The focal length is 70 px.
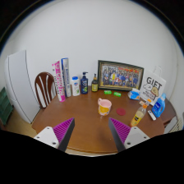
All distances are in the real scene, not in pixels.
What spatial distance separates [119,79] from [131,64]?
0.880ft

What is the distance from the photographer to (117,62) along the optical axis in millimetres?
746

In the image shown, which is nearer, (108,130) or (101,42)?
(108,130)

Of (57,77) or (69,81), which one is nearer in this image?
(57,77)

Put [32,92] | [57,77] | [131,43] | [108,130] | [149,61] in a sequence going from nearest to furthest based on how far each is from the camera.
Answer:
[108,130], [57,77], [131,43], [149,61], [32,92]

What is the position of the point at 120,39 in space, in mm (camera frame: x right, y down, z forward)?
(341, -643, 645)

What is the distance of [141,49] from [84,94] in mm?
964

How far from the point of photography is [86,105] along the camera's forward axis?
2.130 ft

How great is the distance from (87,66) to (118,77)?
0.411 meters

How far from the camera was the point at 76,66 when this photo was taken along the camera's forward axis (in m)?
0.876

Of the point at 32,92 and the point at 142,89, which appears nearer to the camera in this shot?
the point at 142,89

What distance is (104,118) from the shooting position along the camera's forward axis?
526 millimetres

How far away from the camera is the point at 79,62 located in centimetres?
84.7

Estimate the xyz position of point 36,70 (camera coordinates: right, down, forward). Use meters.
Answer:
(-0.960, -0.367, 0.903)

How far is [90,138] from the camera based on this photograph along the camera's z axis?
15.03 inches

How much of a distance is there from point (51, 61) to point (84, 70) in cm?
50.8

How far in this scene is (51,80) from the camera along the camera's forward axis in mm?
946

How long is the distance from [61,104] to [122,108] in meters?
0.582

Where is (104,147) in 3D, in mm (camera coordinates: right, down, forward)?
(68, 332, 324)

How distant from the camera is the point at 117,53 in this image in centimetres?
75.2

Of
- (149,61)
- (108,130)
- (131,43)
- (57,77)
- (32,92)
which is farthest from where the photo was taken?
(32,92)

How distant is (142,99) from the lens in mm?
748

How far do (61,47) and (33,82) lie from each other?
35.78 inches
